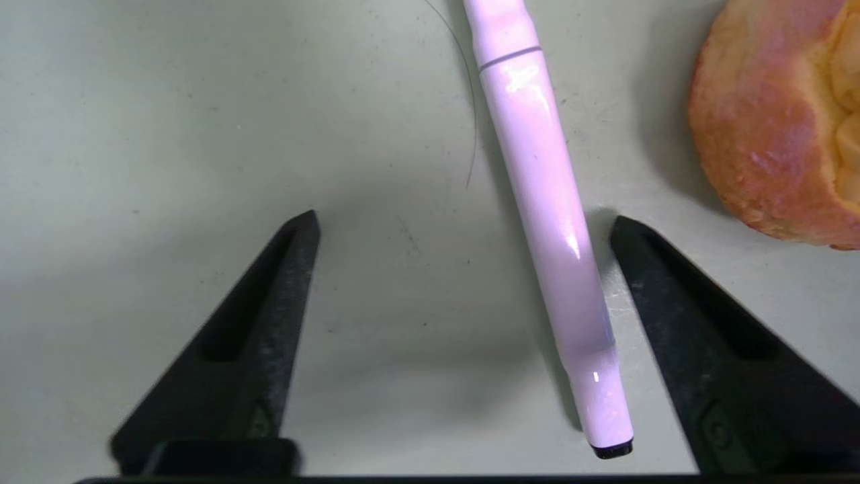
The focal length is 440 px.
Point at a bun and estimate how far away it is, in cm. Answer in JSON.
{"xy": [775, 91], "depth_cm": 8.9}
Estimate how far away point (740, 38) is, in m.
0.10
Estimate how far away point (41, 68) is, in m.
0.12
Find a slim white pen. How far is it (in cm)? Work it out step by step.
Pixel: (512, 64)
Opposite edges: (525, 232), (584, 217)
Size in the image = sqrt((584 - 525)^2 + (232 - 217)^2) = 61 px
Physical size ≈ 1.6 cm
Depth = focal length * physical size / size in the image = 440 * 1.6 / 61 = 11.5 cm
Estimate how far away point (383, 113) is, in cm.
12.3
